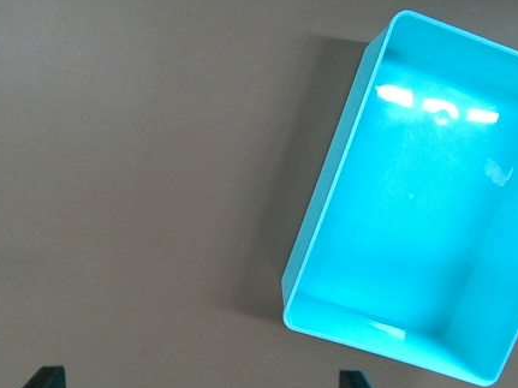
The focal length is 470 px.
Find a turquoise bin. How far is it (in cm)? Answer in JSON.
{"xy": [468, 145], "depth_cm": 54.0}
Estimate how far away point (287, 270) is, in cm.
53.4
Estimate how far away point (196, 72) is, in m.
0.513
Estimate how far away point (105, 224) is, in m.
0.538
